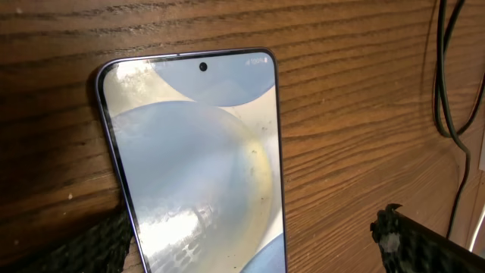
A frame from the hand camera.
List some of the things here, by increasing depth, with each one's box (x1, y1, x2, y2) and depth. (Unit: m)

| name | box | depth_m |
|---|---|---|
| smartphone | [95, 49, 286, 273] | 0.100 |
| black cable | [433, 0, 485, 239] | 0.213 |

